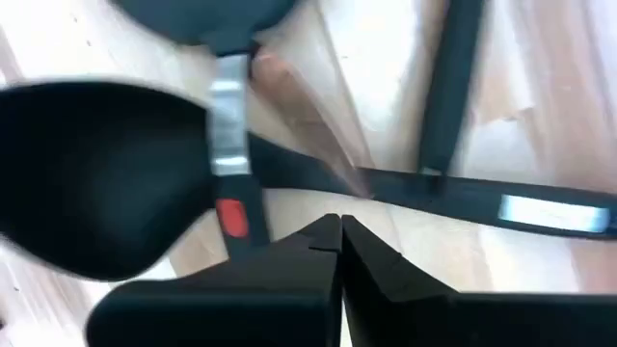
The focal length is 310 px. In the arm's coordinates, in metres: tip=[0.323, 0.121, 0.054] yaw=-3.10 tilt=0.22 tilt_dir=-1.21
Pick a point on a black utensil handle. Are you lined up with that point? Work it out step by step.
Black utensil handle: pixel (241, 211)
Where the gripper would land: (335, 194)
Offset right in the picture ~ -0.044 m
Offset up in the picture ~ -0.004 m
Picture right, in the arm's axes = (cos(yaw), sin(yaw)) = (cos(-3.10), sin(-3.10)) = (-0.999, -0.042)
Picture up, in the arm's axes = (-sin(yaw), cos(yaw)) = (0.042, -0.999)
Move = offset right * picture right + offset up * picture up = -0.044 * (-0.999, -0.042) + (-0.004) * (0.042, -0.999) = (0.044, 0.006) m
New position = tip + move = (0.323, 0.121) + (0.044, 0.006) = (0.367, 0.127) m
Length of the move = sqrt(0.044**2 + 0.006**2) = 0.044 m
Lined up (within 0.02 m)? 0.044 >= 0.02, so no
